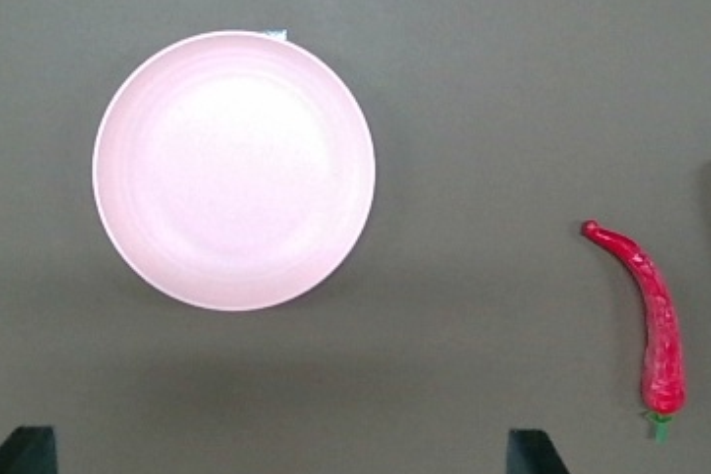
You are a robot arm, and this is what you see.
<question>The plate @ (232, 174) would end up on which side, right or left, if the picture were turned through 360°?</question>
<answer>left</answer>
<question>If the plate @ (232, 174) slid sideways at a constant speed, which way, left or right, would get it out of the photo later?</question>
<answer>right</answer>
